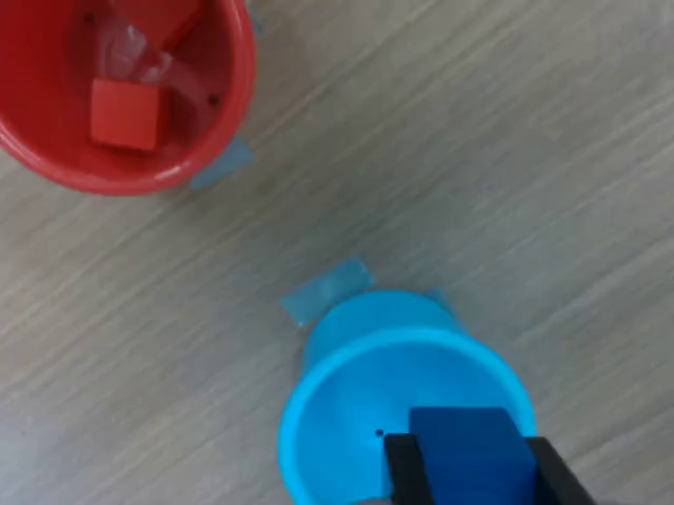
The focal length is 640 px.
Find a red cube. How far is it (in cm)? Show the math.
Location: (130, 110)
Edge pixels: (91, 110), (170, 120)
Apparent span = sqrt((170 - 91)^2 + (120 - 110)^2) = 80 px
Actual span: about 3.1 cm
Distance = focal length * actual span / apparent span = 640 * 3.1 / 80 = 24.8 cm
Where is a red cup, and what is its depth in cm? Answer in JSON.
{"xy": [59, 44], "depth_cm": 26.6}
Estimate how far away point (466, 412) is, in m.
0.17
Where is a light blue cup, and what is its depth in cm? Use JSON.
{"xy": [403, 370], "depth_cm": 31.8}
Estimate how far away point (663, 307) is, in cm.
32.1
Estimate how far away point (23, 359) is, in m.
0.31
